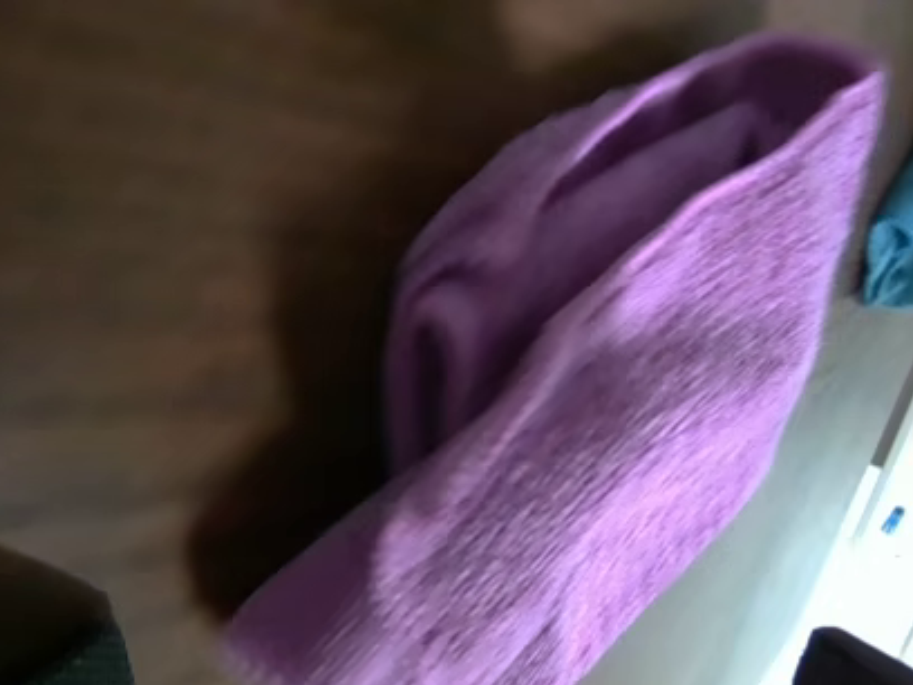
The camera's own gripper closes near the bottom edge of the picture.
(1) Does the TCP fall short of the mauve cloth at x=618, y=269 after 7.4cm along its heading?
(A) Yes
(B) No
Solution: (B) No
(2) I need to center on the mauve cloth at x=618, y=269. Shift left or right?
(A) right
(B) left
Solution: (A) right
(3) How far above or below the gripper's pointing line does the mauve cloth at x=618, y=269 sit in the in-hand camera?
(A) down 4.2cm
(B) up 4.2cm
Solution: (B) up 4.2cm
